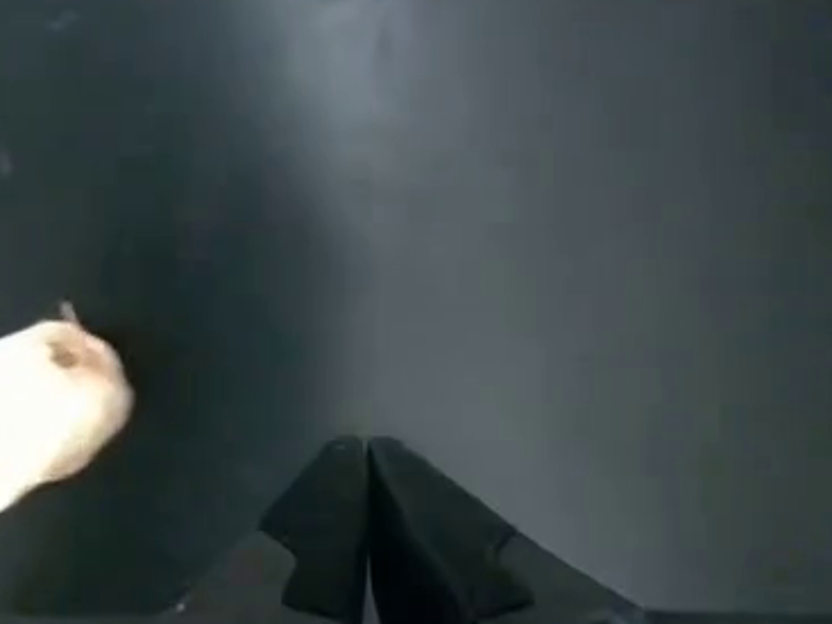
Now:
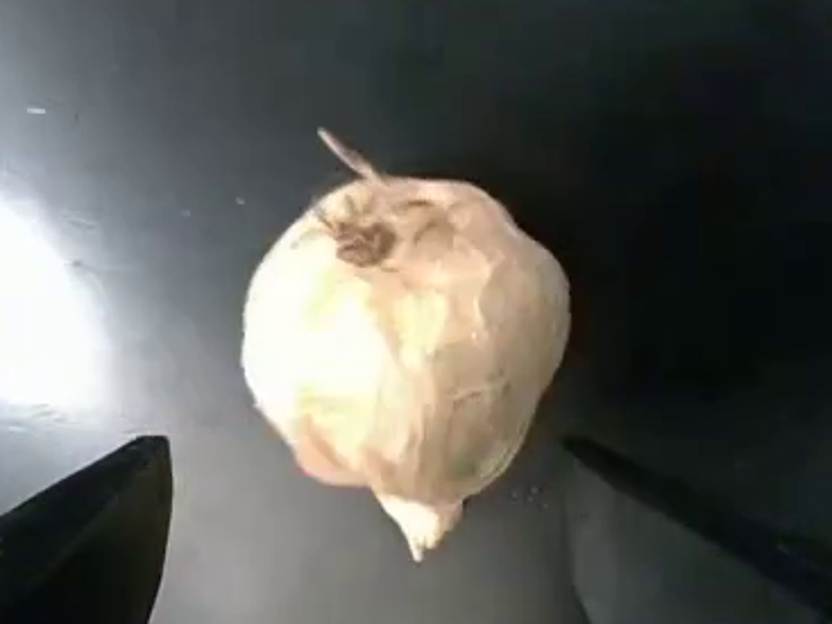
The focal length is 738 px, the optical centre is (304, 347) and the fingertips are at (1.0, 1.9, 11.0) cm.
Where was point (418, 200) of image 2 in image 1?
[89, 347]
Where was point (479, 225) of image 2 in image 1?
[110, 364]
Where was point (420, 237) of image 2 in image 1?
[88, 363]
